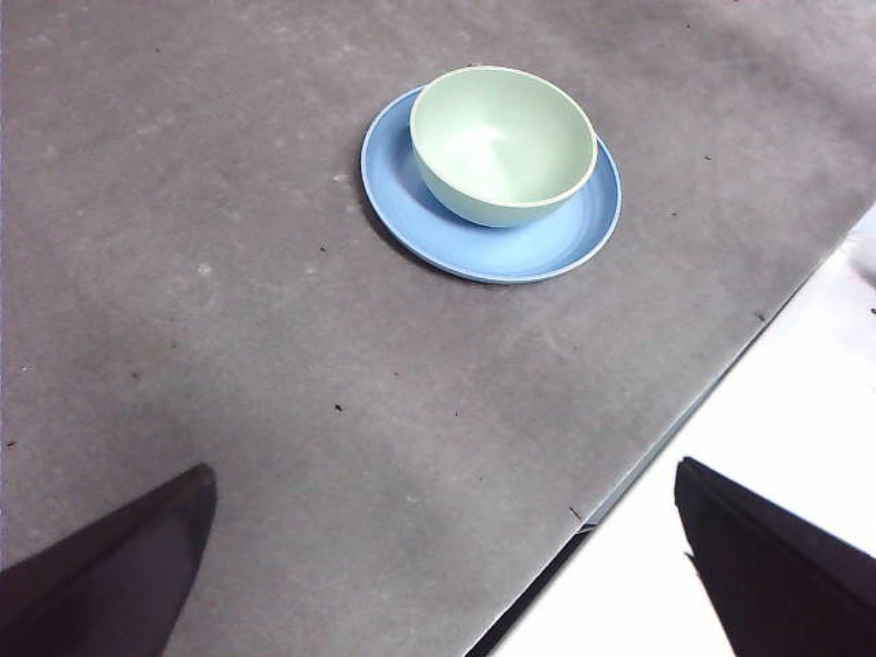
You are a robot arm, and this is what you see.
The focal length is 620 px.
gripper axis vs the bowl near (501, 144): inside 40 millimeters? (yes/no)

no

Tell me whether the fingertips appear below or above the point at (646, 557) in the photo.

above

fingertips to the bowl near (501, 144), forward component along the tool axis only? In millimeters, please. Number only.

428

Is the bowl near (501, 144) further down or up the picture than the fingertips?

up

